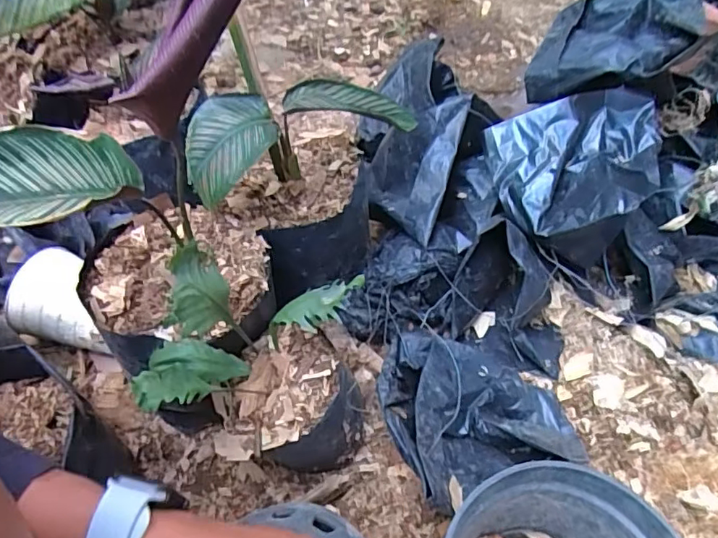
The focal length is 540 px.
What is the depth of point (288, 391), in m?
0.441
